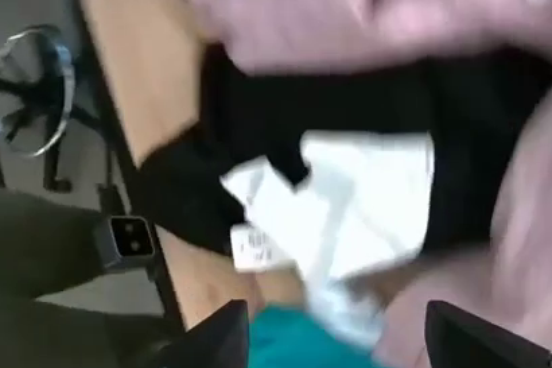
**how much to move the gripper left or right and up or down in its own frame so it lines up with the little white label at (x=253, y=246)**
It's 2.0 inches left and 2.4 inches down.

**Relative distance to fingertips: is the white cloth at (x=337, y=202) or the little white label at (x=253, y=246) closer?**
The answer is the white cloth.

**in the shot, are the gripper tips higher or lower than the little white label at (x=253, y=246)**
In the shot, the gripper tips appear lower than the little white label at (x=253, y=246).

